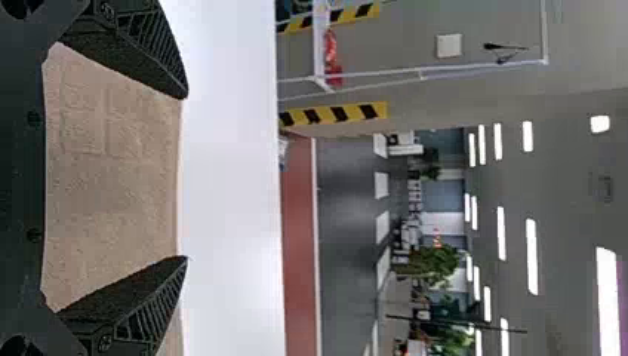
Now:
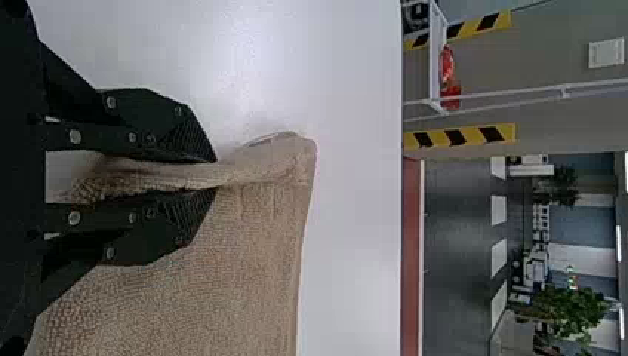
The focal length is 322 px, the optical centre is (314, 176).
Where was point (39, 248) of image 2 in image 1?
on the gripper
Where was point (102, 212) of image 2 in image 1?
out of view
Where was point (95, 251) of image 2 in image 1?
out of view
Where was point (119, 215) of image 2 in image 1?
out of view
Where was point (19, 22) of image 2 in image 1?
out of view
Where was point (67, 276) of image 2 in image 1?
out of view
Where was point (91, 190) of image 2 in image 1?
out of view
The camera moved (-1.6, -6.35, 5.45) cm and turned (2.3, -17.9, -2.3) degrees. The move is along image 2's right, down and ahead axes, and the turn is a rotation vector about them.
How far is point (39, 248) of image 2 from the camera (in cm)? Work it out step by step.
In image 1: it moves with the camera, so can't triangulate
Depth: about 10.2 cm
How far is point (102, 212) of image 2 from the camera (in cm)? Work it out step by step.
In image 1: out of view, so can't triangulate
Depth: about 13.0 cm
